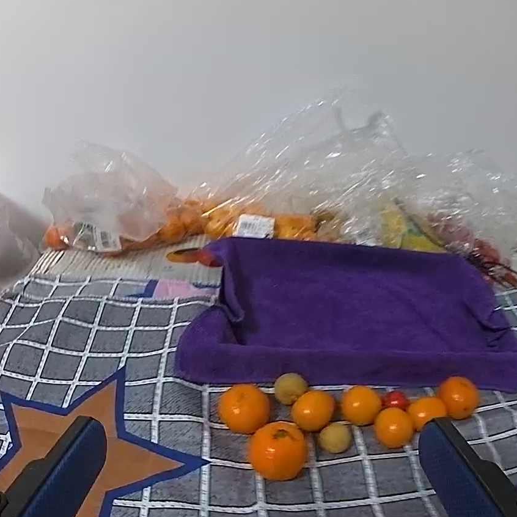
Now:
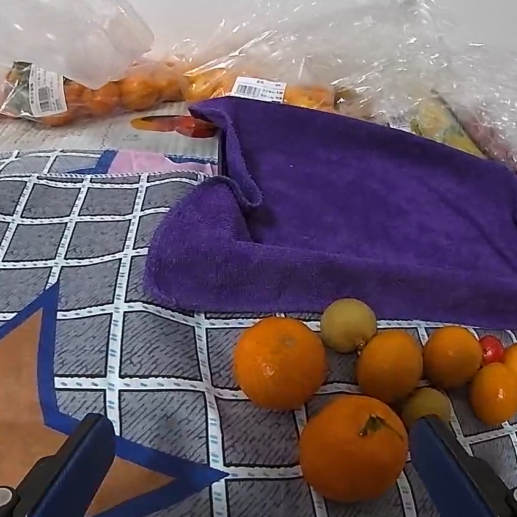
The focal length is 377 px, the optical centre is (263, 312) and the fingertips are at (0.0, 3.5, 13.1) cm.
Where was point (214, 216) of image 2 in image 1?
[211, 329]
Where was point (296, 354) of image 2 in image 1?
[249, 402]
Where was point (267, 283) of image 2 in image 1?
[241, 366]
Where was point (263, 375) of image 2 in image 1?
[231, 413]
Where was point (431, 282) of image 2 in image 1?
[351, 360]
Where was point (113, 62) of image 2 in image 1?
[150, 220]
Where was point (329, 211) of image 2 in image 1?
[294, 318]
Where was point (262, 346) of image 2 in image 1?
[232, 399]
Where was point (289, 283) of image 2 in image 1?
[255, 366]
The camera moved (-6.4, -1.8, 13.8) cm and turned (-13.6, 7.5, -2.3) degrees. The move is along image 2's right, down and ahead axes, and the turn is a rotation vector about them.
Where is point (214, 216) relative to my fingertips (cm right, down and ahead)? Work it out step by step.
Match in image 1: (211, 329)
Lens distortion: small
With the camera's turn undone = (211, 329) rotated by (13.6, -7.5, 2.3) degrees = (159, 234)
Parallax in x = 159 - 214 = -55 px
Pixels from centre = 159 - 263 = -104 px
Depth = (focal length * move right - pixels from centre * move ahead) / parallax = (377 * (-6.4) - (-104) * 13.8) / (-55) = (-2412.8 - (-1435.2)) / (-55) = -977.6 / (-55) = 17.8 cm
Right of the camera ≈ -2.3 cm
Down from the camera ≈ -4.8 cm
From the fingertips = (right, down, depth) - fingertips = (-2.3, -4.8, 17.8) - (0.0, 3.5, 13.1) = (-2.3, -8.3, 4.7) cm
Would the fingertips close on that exact spot? no
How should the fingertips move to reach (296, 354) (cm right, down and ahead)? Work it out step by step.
Match in image 1: (249, 402)
Lens distortion: small
With the camera's turn undone = (249, 402) rotated by (13.6, -7.5, 2.3) degrees = (198, 310)
Parallax in x = 198 - 296 = -98 px
Pixels from centre = 198 - 263 = -65 px
Depth = (focal length * move right - pixels from centre * move ahead) / parallax = (377 * (-6.4) - (-65) * 13.8) / (-98) = (-2412.8 - (-897)) / (-98) = -1515.8 / (-98) = 15.5 cm
Right of the camera = (x - centre x) * depth / focal length = (296 - 263) * 15.5 / 377 = 1.4 cm
Down from the camera = (y - centre y) * depth / focal length = (354 - 312) * 15.5 / 377 = 1.7 cm
From the fingertips = (right, down, depth) - fingertips = (1.4, 1.7, 15.5) - (0.0, 3.5, 13.1) = (1.4, -1.8, 2.4) cm
Would the fingertips close on that exact spot? no
